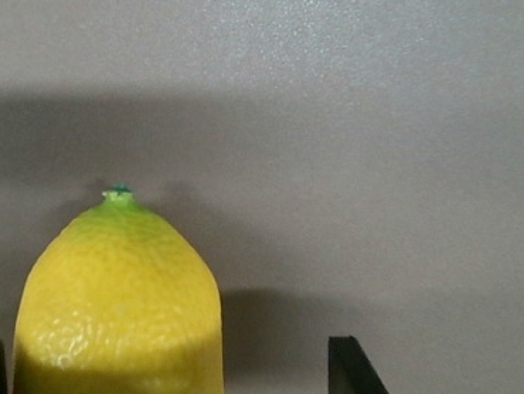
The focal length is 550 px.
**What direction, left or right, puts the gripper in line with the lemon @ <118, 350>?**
The answer is left.

